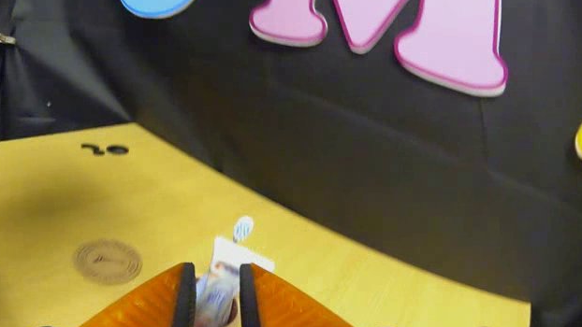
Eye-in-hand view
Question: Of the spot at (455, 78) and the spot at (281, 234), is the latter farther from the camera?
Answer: Yes.

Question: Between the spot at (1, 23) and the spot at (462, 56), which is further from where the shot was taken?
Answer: The spot at (1, 23).

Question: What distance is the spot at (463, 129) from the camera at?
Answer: 333 millimeters.

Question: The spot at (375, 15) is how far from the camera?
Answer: 327 millimeters.

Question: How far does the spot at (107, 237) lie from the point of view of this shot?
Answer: 353 millimeters.

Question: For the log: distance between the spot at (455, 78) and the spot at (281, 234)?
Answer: 371 millimeters.

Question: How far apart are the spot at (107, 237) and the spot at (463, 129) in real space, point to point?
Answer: 500 millimeters.

